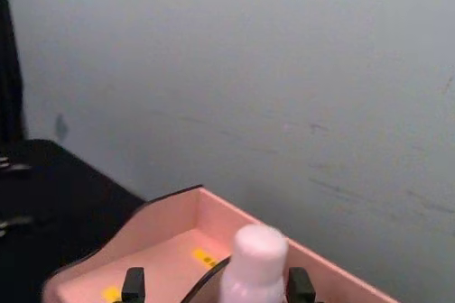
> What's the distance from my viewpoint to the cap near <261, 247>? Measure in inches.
Maybe 8.8 in.
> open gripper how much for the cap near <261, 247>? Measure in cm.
About 3.4 cm.
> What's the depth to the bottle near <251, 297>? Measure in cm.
That's 23.1 cm.
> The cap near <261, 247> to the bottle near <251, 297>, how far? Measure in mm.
Straight line: 35 mm.
